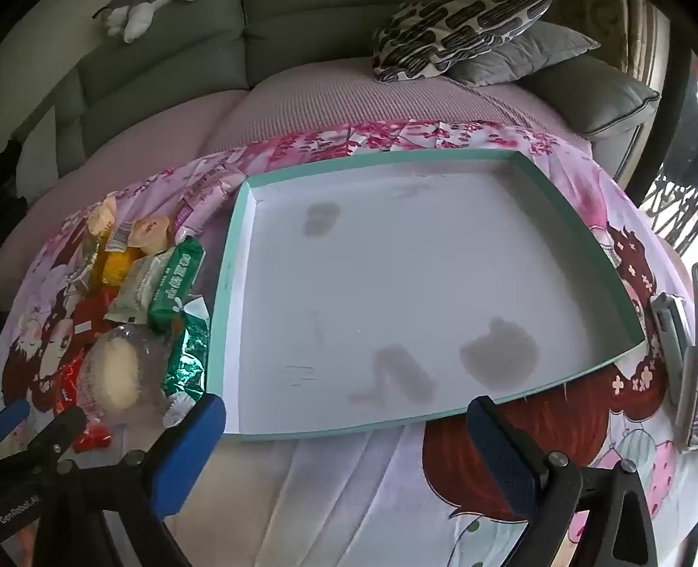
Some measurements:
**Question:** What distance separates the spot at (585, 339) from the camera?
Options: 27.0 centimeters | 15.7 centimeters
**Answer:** 15.7 centimeters

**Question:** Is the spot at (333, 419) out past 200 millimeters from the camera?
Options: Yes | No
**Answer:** No

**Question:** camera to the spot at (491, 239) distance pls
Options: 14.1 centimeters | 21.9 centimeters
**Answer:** 21.9 centimeters

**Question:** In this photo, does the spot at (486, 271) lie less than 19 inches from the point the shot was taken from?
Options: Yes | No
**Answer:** Yes

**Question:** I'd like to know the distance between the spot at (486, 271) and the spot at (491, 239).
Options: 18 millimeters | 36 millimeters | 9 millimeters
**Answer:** 36 millimeters

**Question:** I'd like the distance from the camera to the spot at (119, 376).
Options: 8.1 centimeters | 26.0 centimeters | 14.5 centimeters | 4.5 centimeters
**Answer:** 14.5 centimeters

